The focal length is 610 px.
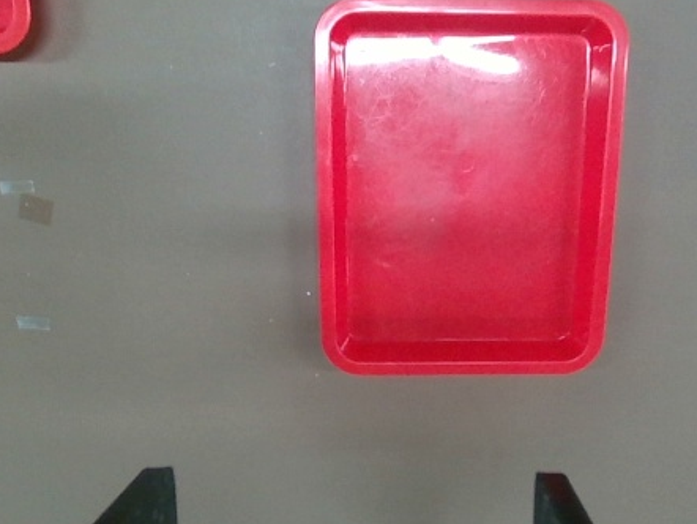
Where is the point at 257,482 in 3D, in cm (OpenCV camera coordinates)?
(-9.3, 22.8, 64.0)

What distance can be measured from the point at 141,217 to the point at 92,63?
0.139 m

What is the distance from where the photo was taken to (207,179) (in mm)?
569

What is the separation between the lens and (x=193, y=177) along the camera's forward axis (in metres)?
0.570

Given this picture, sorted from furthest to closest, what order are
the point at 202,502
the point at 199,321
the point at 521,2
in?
the point at 202,502 > the point at 199,321 > the point at 521,2

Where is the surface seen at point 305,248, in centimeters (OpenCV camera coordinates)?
(-3.9, -1.3, 57.9)

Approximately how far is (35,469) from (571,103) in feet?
2.100

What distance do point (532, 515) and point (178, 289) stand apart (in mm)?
432

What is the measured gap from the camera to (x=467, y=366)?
1.856 ft

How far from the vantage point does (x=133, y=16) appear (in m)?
0.540

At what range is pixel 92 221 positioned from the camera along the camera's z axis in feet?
1.919

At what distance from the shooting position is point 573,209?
1.818ft

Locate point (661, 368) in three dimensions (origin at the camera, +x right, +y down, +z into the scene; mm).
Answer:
(314, 107, 585)

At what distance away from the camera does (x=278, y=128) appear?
55.4cm

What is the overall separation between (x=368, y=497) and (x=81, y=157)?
43.5 cm

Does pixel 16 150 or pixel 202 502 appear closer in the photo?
pixel 16 150

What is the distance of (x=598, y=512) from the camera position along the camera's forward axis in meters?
0.626

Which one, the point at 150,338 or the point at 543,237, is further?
the point at 150,338

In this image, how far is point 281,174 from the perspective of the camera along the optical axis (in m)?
0.564

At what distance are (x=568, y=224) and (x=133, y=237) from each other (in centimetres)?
40.7

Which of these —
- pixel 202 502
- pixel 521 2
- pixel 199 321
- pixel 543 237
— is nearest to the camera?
pixel 521 2

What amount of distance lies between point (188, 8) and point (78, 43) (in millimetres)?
102
